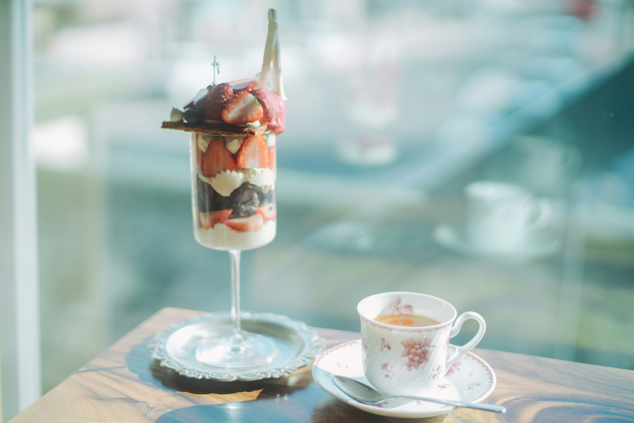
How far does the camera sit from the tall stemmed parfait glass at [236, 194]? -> ~664 mm
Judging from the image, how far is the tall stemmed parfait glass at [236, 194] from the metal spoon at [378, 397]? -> ~199 mm
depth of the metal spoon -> ~605 mm
